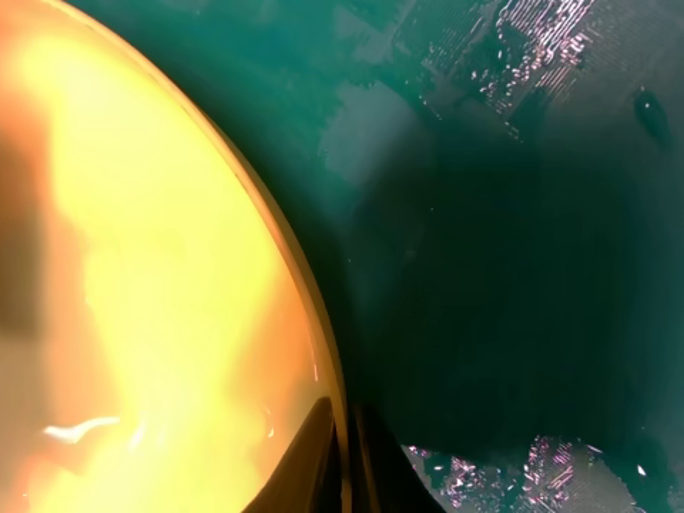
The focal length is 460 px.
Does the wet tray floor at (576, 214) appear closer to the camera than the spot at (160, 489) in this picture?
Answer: yes
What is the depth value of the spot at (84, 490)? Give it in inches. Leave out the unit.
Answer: 5.2
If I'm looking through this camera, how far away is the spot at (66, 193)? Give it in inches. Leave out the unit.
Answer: 4.5
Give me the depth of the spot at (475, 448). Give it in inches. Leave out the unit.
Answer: 3.7
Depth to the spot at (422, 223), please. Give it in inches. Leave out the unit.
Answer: 3.5
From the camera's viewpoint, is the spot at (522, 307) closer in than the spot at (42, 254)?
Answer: yes
